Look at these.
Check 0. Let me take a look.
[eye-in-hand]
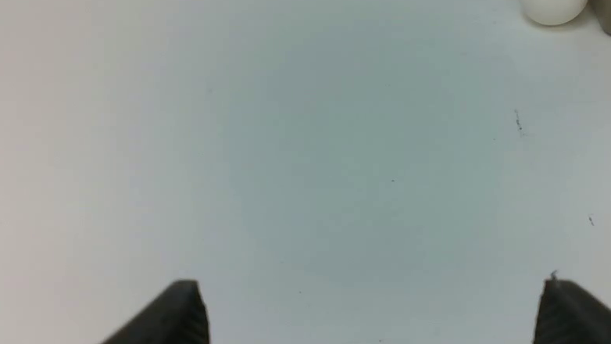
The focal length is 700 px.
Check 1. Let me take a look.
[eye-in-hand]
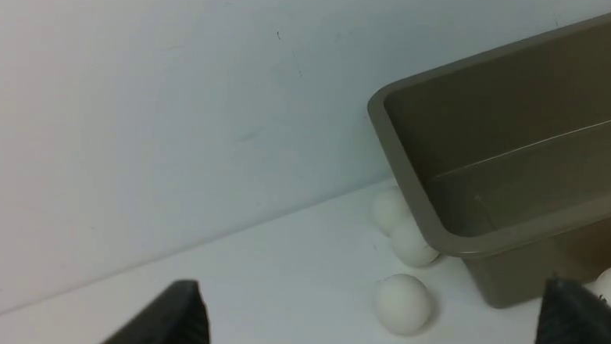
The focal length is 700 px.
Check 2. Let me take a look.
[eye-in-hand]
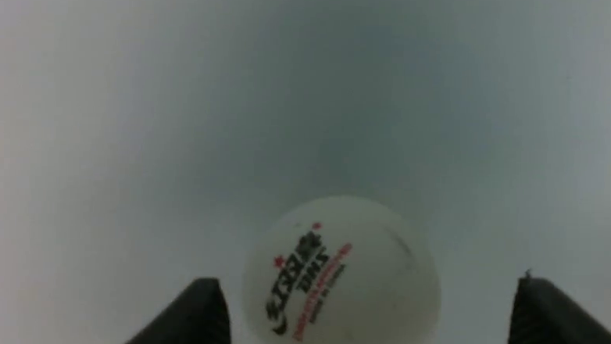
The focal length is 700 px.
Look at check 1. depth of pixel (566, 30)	59.4cm
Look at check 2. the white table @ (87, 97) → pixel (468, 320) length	10.9cm
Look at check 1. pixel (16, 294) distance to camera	66.7cm
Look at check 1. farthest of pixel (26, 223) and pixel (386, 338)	Pixel (26, 223)
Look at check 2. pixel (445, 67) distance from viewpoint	18.1cm
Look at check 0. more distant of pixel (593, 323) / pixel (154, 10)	Pixel (154, 10)
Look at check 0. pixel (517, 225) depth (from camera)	31.7cm
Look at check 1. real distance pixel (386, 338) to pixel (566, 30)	30.5cm
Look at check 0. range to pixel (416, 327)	28.2cm
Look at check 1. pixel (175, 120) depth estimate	59.6cm
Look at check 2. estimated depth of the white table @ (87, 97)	17.8cm
